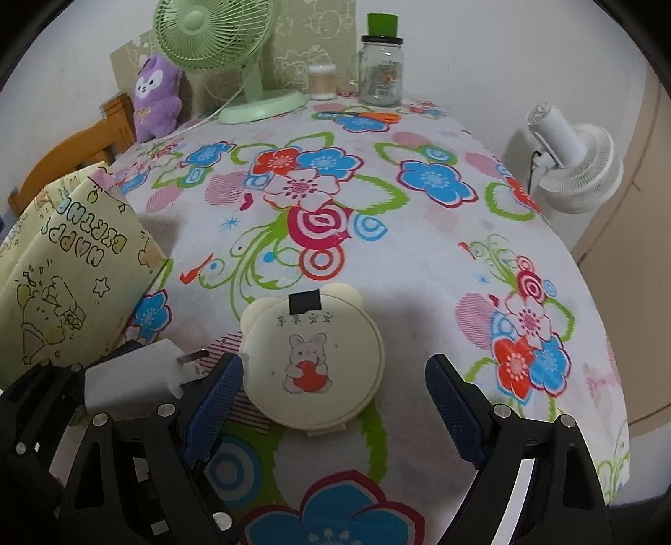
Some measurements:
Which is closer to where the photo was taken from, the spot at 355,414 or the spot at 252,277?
spot at 355,414

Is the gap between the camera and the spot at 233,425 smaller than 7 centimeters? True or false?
False

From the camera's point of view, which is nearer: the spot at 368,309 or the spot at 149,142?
spot at 368,309

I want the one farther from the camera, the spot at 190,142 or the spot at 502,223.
spot at 190,142

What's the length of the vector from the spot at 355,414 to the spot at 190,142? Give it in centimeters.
44.2

